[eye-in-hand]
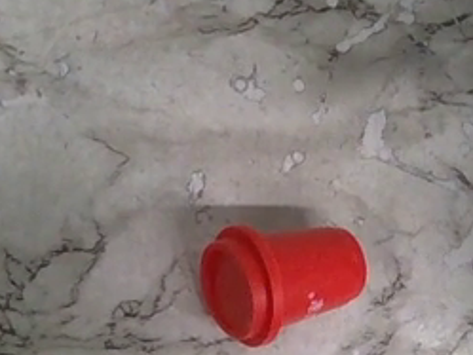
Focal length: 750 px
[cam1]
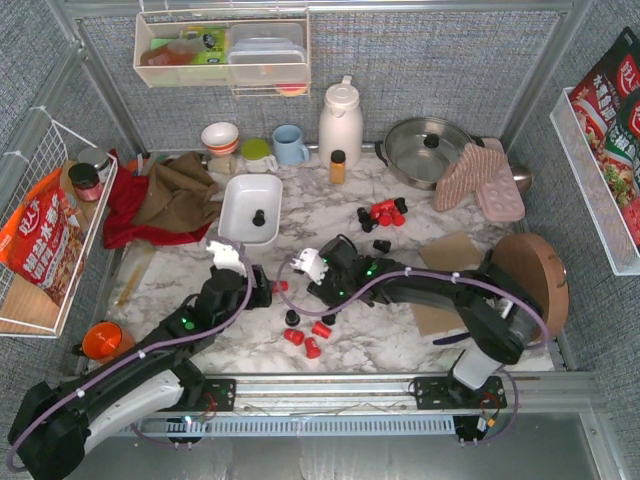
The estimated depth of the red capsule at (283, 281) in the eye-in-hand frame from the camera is 209 mm.
